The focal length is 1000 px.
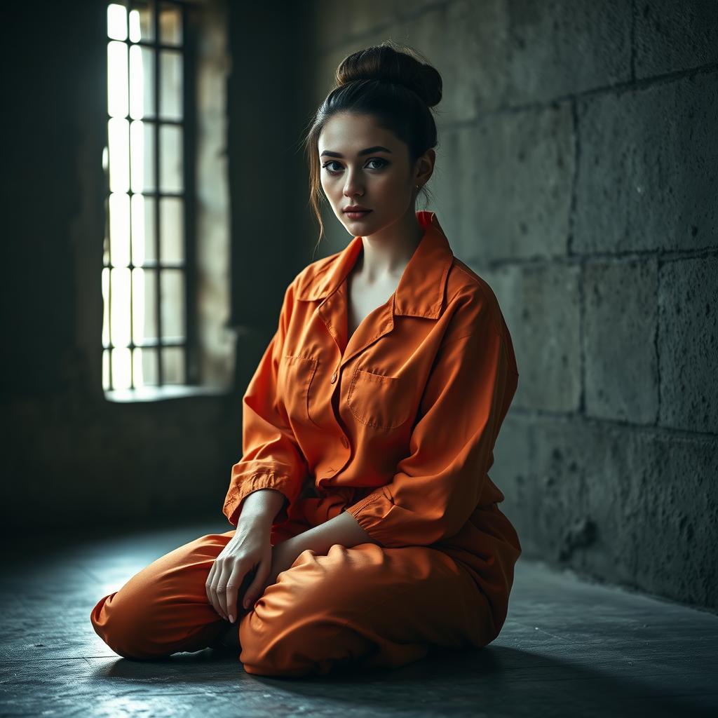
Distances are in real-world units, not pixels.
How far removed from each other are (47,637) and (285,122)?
10.4 ft

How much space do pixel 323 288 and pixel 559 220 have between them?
4.30 ft

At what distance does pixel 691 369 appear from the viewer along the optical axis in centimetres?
318

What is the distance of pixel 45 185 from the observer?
4367mm

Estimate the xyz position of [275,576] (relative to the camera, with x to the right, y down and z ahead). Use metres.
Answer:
(-0.21, 0.53, 2.44)

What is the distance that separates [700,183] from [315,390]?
1436 millimetres

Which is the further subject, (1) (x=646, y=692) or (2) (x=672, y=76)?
(2) (x=672, y=76)

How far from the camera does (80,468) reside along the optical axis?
454 cm

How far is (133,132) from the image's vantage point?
4.88 meters

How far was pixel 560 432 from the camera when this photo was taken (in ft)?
12.2

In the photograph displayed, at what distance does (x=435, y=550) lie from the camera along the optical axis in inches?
95.8

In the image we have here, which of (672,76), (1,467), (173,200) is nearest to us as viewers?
(672,76)

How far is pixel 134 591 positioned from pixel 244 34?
338cm

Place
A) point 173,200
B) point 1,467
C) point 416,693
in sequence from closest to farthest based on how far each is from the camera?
point 416,693, point 1,467, point 173,200

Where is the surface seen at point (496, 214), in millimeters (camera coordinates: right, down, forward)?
(545, -576, 3969)

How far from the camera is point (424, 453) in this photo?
2412 millimetres

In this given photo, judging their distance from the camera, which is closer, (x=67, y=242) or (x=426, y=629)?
(x=426, y=629)

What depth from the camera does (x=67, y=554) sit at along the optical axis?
397 cm

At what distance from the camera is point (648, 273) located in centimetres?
332

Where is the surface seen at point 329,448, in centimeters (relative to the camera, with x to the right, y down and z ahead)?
(-8, 23, 260)

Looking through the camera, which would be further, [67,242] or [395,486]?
[67,242]

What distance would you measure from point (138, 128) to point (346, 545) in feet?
10.2

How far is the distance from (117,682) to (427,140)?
61.0 inches
